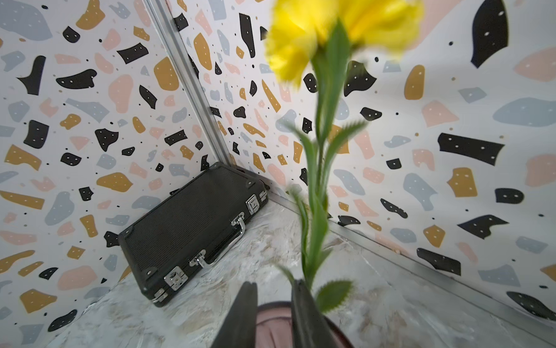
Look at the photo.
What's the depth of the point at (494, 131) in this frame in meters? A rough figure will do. 0.21 metres
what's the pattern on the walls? multicolored terrazzo-style chips on white
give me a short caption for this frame Yellow flower and a black case by terrazzo walls
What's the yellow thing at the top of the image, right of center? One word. Flower
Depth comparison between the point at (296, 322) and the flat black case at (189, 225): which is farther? the flat black case at (189, 225)
